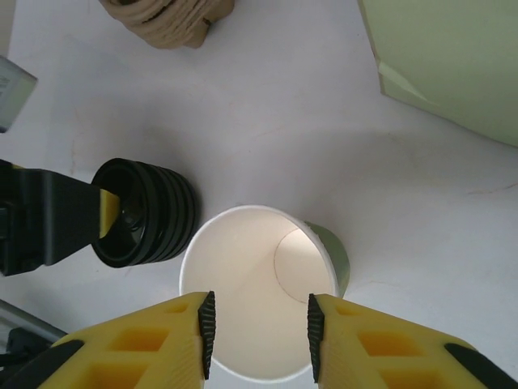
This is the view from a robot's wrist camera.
What lateral correction lines the TCP up with the cup near [251, 271]? Measure in centimeters.
Just about 0.7 centimeters to the left.
How much reach is still needed along the approach axis to get level with the cup near [251, 271]? Measure in centimeters.
11.6 centimeters from the fingertips.
